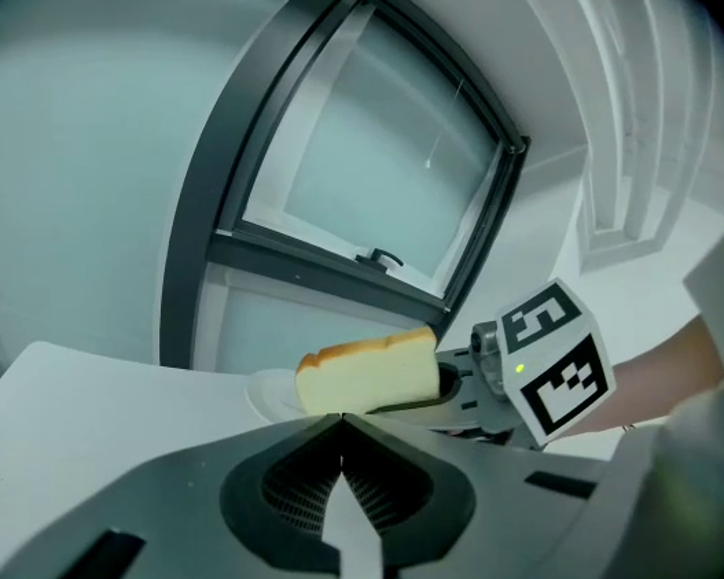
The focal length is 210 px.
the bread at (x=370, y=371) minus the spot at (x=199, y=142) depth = -10 centimetres
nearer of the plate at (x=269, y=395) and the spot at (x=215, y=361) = the plate at (x=269, y=395)
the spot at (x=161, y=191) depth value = 31 centimetres
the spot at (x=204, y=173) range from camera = 29 centimetres
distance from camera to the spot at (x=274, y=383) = 27 centimetres
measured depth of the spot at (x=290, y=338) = 61 centimetres
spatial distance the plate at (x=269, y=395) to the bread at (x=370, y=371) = 18 centimetres
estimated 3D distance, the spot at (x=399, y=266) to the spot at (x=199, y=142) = 62 centimetres
